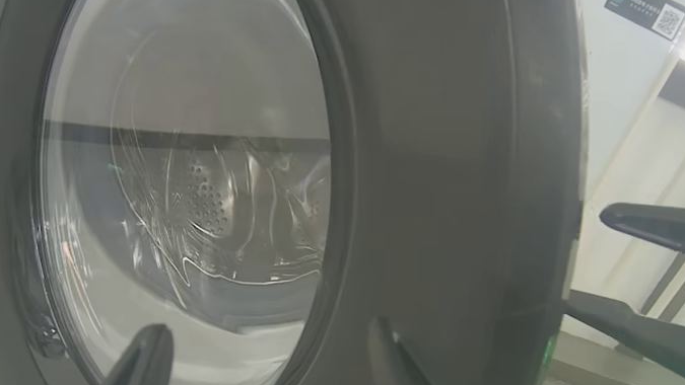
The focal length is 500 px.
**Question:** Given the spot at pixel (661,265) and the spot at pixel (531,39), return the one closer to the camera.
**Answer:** The nearer one is the spot at pixel (531,39).

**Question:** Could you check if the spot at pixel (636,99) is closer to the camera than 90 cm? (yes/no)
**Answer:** yes

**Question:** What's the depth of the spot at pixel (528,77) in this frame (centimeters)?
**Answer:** 13.4 cm.

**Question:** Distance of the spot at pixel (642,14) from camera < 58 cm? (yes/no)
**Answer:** yes

